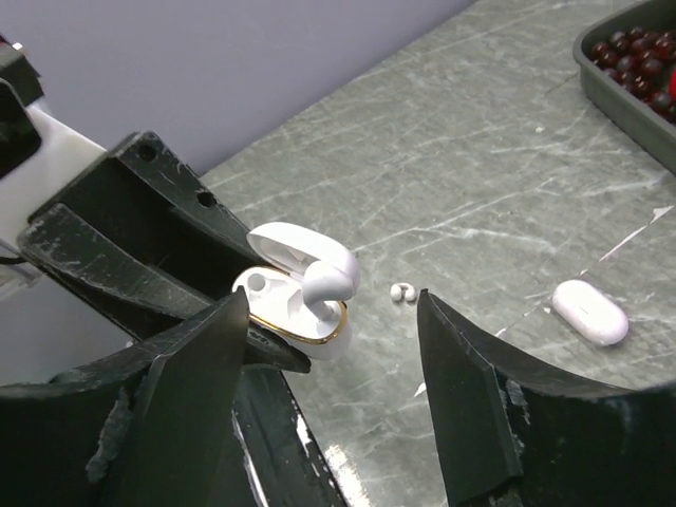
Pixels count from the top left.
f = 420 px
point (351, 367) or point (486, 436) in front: Point (486, 436)
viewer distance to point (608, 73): 483 mm
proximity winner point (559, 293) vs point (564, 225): Point (559, 293)
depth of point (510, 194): 489 mm
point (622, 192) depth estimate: 446 mm
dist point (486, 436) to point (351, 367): 366 mm
